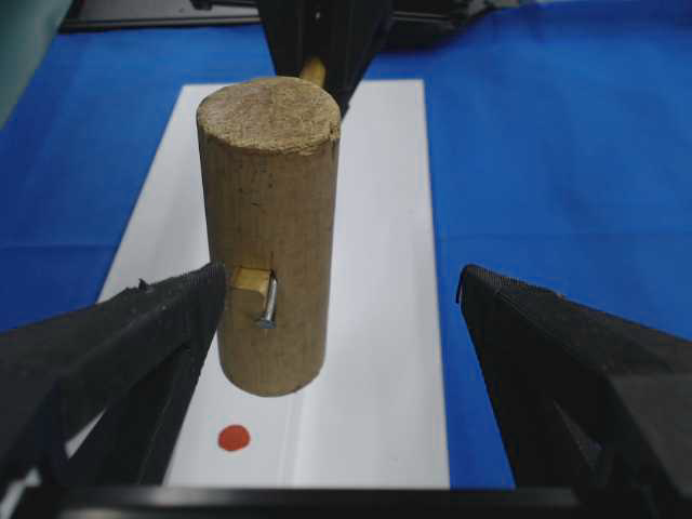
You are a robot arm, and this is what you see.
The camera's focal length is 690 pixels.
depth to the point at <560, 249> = 47 centimetres
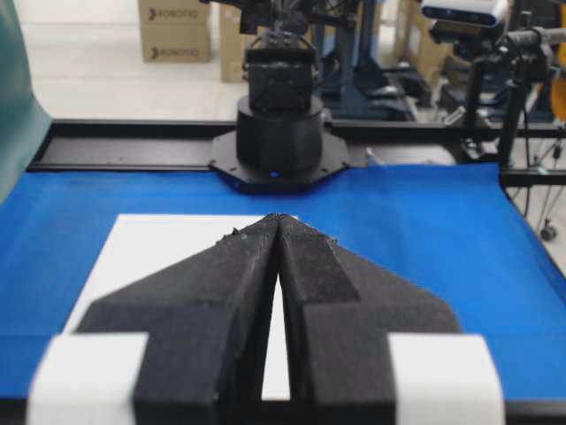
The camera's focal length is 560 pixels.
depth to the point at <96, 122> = 91 centimetres
